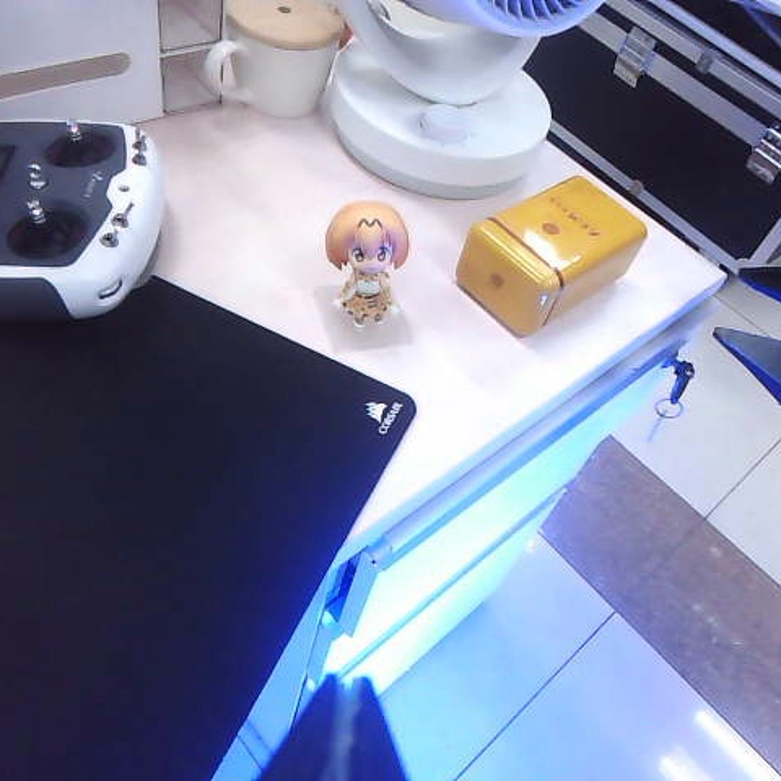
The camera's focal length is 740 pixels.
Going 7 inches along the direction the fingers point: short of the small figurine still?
Yes
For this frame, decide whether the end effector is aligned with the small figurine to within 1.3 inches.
No
